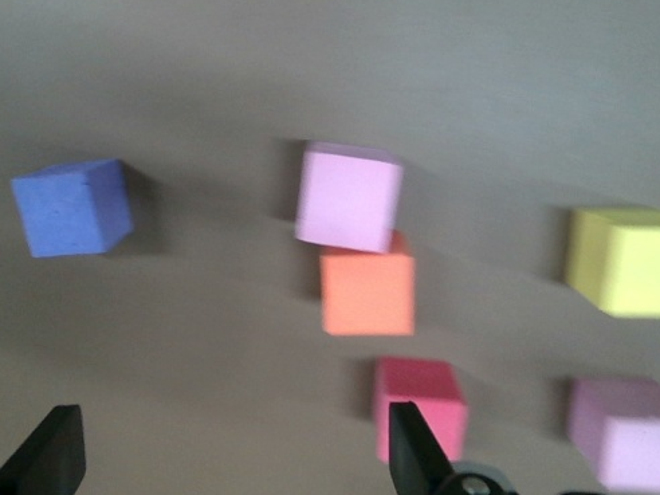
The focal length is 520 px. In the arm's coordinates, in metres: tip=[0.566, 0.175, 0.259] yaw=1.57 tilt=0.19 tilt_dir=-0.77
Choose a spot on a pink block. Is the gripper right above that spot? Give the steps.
Pink block: at (350, 184)
Where the gripper would land: (298, 213)
Offset right in the image ≈ 0.039 m
Offset up in the image ≈ 0.035 m
Image right, in the arm's axes = (cos(yaw), sin(yaw)) = (cos(1.57), sin(1.57)) = (0.001, 1.000)
Image up, in the arm's axes = (-sin(yaw), cos(yaw)) = (-1.000, 0.001)
Move = offset right × image right + offset up × image up = 0.039 × (0.001, 1.000) + 0.035 × (-1.000, 0.001) = (-0.035, 0.039) m
Goal = tip + move = (0.566, 0.175) + (-0.035, 0.039) = (0.531, 0.214) m
Length of the move = √((-0.035)² + 0.039²) = 0.052 m
Lined up (within 0.02 m)? 0.052 ≥ 0.02, so no
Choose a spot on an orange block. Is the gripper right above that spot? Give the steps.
Orange block: at (368, 286)
Where the gripper would land: (298, 213)
Offset right in the image ≈ 0.053 m
Offset up in the image ≈ -0.036 m
Image right, in the arm's axes = (cos(yaw), sin(yaw)) = (cos(1.57), sin(1.57)) = (0.001, 1.000)
Image up, in the arm's axes = (-sin(yaw), cos(yaw)) = (-1.000, 0.001)
Move = offset right × image right + offset up × image up = 0.053 × (0.001, 1.000) + (-0.036) × (-1.000, 0.001) = (0.036, 0.053) m
Goal = tip + move = (0.566, 0.175) + (0.036, 0.053) = (0.602, 0.228) m
Length of the move = √(0.036² + 0.053²) = 0.064 m
Lined up (within 0.02 m)? 0.064 ≥ 0.02, so no
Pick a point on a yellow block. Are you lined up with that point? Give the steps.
Yellow block: at (633, 255)
Where the gripper would land: (298, 213)
Offset right in the image ≈ 0.228 m
Offset up in the image ≈ -0.011 m
Image right, in the arm's axes = (cos(yaw), sin(yaw)) = (cos(1.57), sin(1.57)) = (0.001, 1.000)
Image up, in the arm's axes = (-sin(yaw), cos(yaw)) = (-1.000, 0.001)
Move = offset right × image right + offset up × image up = 0.228 × (0.001, 1.000) + (-0.011) × (-1.000, 0.001) = (0.011, 0.228) m
Goal = tip + move = (0.566, 0.175) + (0.011, 0.228) = (0.577, 0.403) m
Length of the move = √(0.011² + 0.228²) = 0.228 m
Lined up (within 0.02 m)? 0.228 ≥ 0.02, so no
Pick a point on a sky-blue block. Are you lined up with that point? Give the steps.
Sky-blue block: at (73, 205)
Where the gripper would land: (298, 213)
Offset right in the image ≈ -0.155 m
Offset up in the image ≈ 0.018 m
Image right, in the arm's axes = (cos(yaw), sin(yaw)) = (cos(1.57), sin(1.57)) = (0.001, 1.000)
Image up, in the arm's axes = (-sin(yaw), cos(yaw)) = (-1.000, 0.001)
Move = offset right × image right + offset up × image up = -0.155 × (0.001, 1.000) + 0.018 × (-1.000, 0.001) = (-0.018, -0.155) m
Goal = tip + move = (0.566, 0.175) + (-0.018, -0.155) = (0.548, 0.020) m
Length of the move = √((-0.018)² + (-0.155)²) = 0.156 m
Lined up (within 0.02 m)? 0.156 ≥ 0.02, so no
